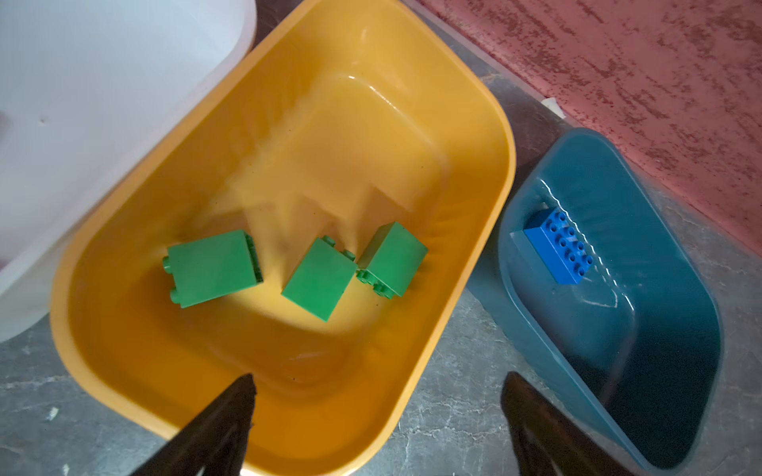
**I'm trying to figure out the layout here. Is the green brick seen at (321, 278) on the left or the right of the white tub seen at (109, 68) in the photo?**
Right.

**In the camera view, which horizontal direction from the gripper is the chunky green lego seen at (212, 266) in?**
Left.

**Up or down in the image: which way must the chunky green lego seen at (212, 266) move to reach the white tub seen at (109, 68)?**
Up.

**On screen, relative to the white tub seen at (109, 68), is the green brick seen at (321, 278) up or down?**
Down.

